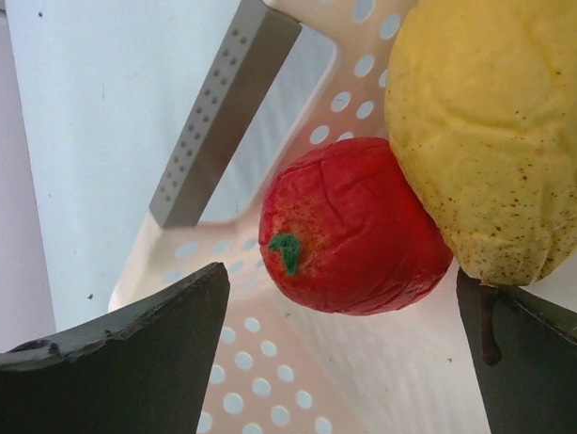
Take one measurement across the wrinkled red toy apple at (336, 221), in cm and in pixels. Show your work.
Actual span ≈ 5.6 cm
Edge pixels: (300, 159), (388, 311)
Span in pixels = sqrt((388 - 300)^2 + (311 - 159)^2) = 176 px
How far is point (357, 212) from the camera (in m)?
0.116
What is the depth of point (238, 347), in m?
0.186
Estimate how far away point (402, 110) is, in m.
0.099
